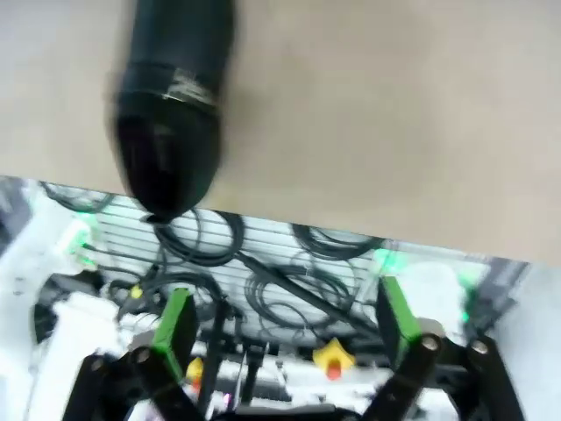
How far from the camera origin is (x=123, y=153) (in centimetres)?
22.8

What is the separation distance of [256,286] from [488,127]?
55.0 cm

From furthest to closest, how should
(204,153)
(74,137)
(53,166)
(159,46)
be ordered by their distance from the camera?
(53,166) > (74,137) > (204,153) > (159,46)

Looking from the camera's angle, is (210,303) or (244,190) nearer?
(244,190)

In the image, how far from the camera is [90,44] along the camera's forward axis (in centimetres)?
25.7

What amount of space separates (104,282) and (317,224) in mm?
701

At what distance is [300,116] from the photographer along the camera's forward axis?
0.29 metres

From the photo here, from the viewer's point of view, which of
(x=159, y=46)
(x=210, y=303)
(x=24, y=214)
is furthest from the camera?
(x=24, y=214)

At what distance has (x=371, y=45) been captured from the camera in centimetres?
23.4

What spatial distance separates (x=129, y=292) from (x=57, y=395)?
7.205 ft

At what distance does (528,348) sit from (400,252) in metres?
1.50

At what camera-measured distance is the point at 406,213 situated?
33.7 centimetres

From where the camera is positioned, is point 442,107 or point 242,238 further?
point 242,238

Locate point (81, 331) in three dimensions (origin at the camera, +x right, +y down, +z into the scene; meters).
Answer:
(-0.690, 0.388, 0.906)

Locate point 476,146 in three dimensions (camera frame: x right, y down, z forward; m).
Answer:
(0.193, -0.072, 0.271)

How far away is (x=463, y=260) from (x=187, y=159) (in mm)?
537

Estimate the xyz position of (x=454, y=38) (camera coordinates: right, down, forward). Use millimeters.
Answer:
(148, -154, 214)

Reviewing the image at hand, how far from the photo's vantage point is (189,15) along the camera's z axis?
7.70 inches

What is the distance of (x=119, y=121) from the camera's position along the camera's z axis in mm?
205

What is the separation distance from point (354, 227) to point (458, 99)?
7.13 inches

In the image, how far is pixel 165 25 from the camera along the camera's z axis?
0.20m

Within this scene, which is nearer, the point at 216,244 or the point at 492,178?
the point at 492,178

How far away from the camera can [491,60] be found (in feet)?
0.71
